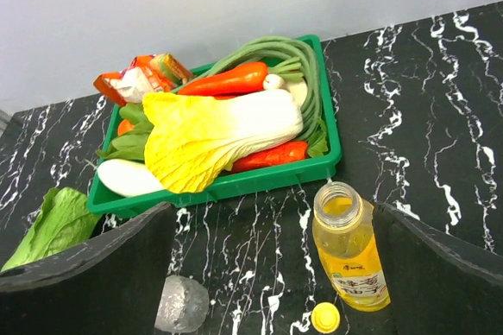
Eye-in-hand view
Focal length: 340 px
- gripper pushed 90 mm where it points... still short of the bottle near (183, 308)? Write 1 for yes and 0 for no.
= 0
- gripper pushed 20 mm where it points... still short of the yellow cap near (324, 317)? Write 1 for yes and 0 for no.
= 1
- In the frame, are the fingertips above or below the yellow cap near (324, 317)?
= above
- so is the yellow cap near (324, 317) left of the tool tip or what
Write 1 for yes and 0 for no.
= 0
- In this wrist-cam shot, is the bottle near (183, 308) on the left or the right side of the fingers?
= left
